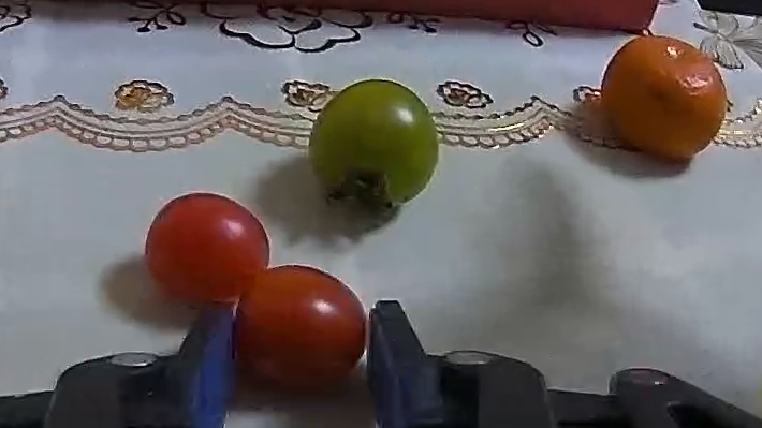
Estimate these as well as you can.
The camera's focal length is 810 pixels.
If a hook dragged the red tomato at (208, 246) horizontally until it reached the nearer side edge of the picture, would it move right or left?
Left

In standard pixel coordinates, does the green fruit at (375, 134) have a larger x-coordinate than the red tomato at (208, 246)?
Yes

